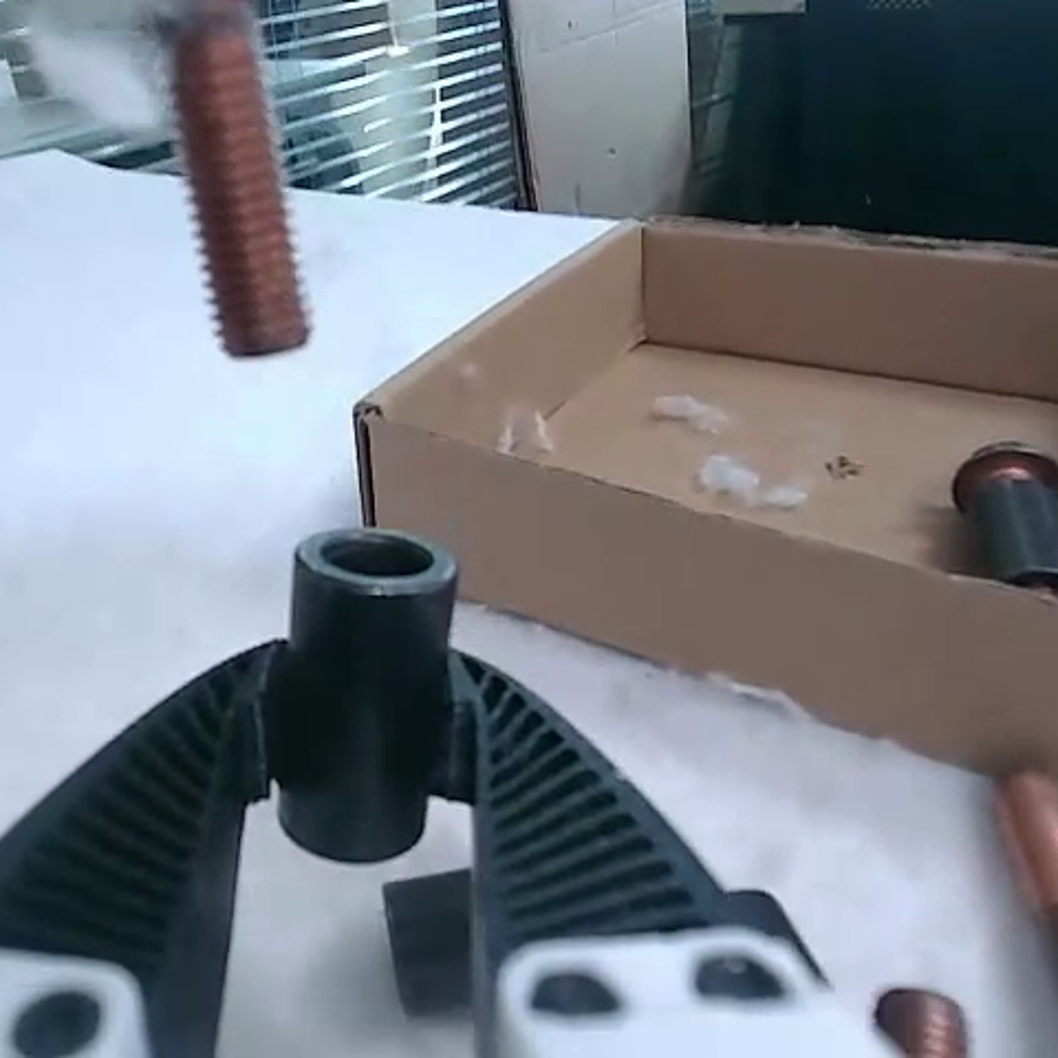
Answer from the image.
I need the width of the black sleeve seen at 369,763. 0.9 in
length the black sleeve seen at 369,763 please 1.7 in
